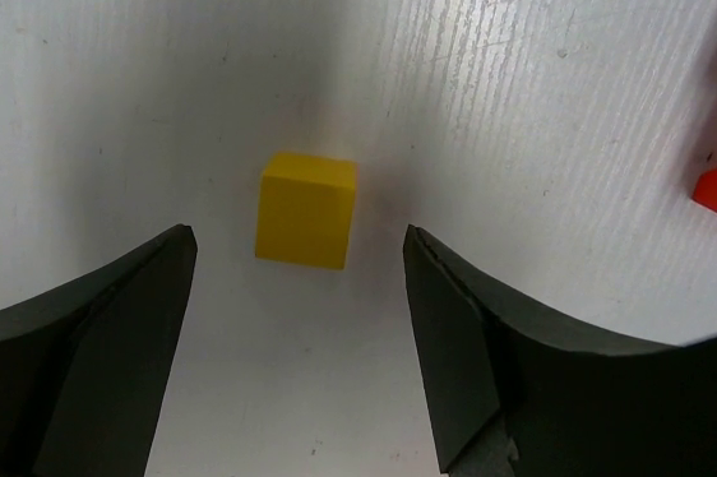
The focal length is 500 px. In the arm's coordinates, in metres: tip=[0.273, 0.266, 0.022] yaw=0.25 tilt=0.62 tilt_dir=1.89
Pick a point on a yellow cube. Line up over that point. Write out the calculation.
Yellow cube: at (306, 191)
Going straight down, the gripper lands at: (298, 239)
Error right in the picture ≈ 0.004 m
Error up in the picture ≈ 0.019 m
Picture right, in the arm's axes = (cos(yaw), sin(yaw)) = (cos(0.25), sin(0.25)) = (0.969, 0.247)
Picture up, in the arm's axes = (-sin(yaw), cos(yaw)) = (-0.247, 0.969)
Move = error right × picture right + error up × picture up = 0.004 × (0.969, 0.247) + 0.019 × (-0.247, 0.969) = (-0.001, 0.019) m
Target = tip + move = (0.273, 0.266) + (-0.001, 0.019) = (0.272, 0.285) m
Length of the move = √((-0.001)² + 0.019²) = 0.019 m
Lined up before moving (within 0.02 m)? 0.019 < 0.02, so yes
